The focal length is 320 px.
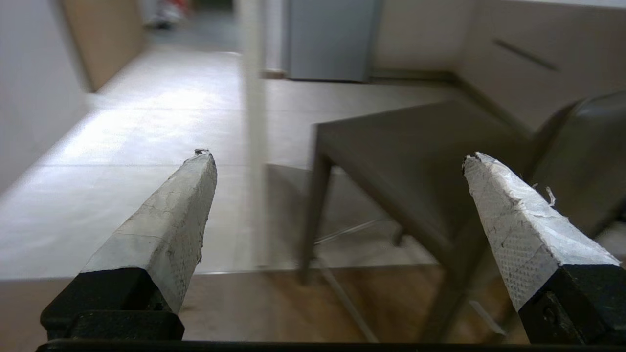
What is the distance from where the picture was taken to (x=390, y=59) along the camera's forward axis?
2395 mm

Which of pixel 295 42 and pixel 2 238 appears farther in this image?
pixel 295 42

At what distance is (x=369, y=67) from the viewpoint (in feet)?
7.671

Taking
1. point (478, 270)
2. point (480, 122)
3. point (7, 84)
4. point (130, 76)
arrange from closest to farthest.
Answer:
point (478, 270) < point (480, 122) < point (7, 84) < point (130, 76)

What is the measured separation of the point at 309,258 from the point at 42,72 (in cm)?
143.4

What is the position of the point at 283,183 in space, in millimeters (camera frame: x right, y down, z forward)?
(-125, 16, 1347)

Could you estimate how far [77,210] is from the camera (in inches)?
44.87

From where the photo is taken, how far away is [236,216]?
1.181m

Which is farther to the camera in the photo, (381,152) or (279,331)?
(279,331)

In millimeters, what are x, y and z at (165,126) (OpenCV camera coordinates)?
(-776, -281, 1660)

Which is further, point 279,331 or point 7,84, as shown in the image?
point 7,84

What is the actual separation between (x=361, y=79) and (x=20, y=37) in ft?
6.270

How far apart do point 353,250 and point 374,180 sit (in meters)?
0.627

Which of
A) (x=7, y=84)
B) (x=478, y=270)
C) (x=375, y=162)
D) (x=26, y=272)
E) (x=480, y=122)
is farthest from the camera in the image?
(x=7, y=84)

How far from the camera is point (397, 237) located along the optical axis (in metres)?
1.142

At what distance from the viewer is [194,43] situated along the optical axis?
2.853 metres

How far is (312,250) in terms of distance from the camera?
0.859 m

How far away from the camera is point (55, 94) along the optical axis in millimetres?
1437

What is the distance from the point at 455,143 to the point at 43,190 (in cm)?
144.9

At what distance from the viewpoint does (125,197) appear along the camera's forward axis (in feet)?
3.967

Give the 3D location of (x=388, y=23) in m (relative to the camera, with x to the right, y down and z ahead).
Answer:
(0.529, -1.102, 2.228)

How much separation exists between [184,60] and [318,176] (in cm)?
226.9

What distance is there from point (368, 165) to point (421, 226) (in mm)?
142
